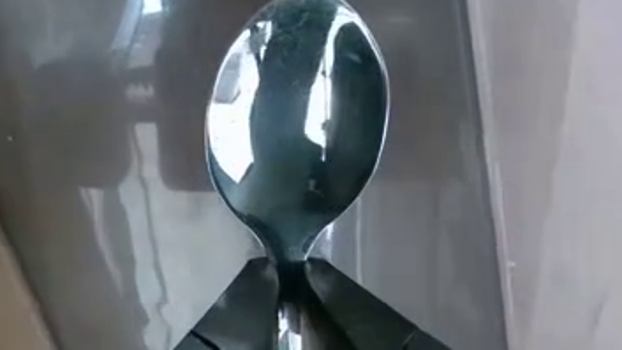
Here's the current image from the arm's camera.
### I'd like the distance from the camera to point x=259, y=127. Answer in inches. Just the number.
3.8

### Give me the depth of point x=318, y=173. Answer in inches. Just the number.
3.9

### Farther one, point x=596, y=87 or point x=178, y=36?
point x=596, y=87

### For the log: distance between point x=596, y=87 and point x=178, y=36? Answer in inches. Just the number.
4.1

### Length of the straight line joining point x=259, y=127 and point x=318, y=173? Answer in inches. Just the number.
0.5

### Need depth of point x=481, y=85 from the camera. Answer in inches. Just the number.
5.9

